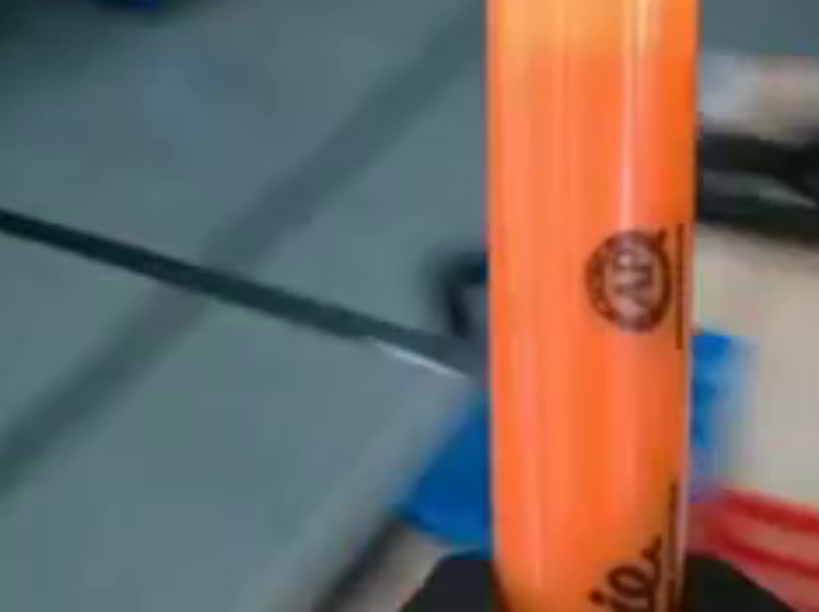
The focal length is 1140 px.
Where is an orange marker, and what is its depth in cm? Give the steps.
Location: (593, 22)
Edge pixels: (495, 500), (684, 500)
Span in pixels = 684 − 495 = 189 px
Real span ≈ 1.6 cm
Depth = focal length × real span / span in pixels = 1140 × 1.6 / 189 = 9.7 cm
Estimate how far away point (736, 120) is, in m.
0.775
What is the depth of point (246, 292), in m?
2.328
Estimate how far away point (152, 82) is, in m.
3.179
